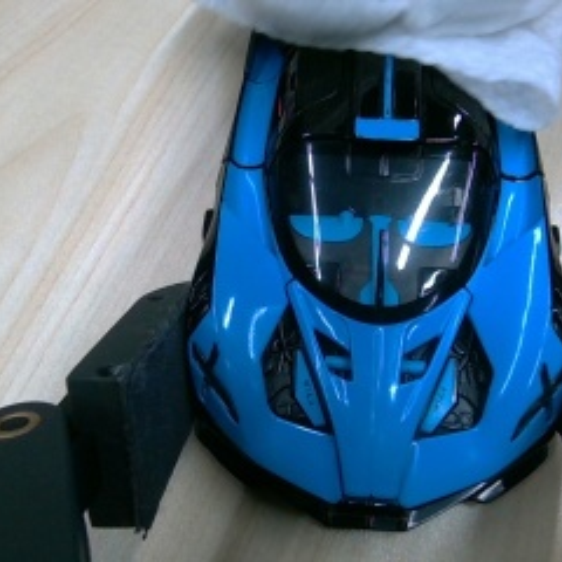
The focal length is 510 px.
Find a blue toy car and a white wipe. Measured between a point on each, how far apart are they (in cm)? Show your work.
Blue toy car: pixel (380, 305), depth ≈ 7.7 cm
White wipe: pixel (497, 40), depth ≈ 8.7 cm
Difference in the image plane ≈ 5.0 cm
Depth difference = 8.7 − 7.7 = 1.0 cm
Distance = √(difference in the image plane² + depth difference²) = √(5.0² + 1.0²) = 5.1 cm
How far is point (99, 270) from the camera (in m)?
0.116
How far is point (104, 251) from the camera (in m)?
0.118
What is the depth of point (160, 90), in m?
0.140
